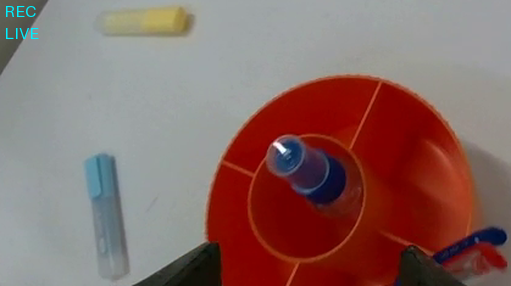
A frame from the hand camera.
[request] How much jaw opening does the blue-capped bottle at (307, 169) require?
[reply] 2.2 cm
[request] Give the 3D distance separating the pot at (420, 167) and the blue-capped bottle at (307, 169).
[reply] 12.6 cm
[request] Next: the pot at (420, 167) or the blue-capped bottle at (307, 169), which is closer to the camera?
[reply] The blue-capped bottle
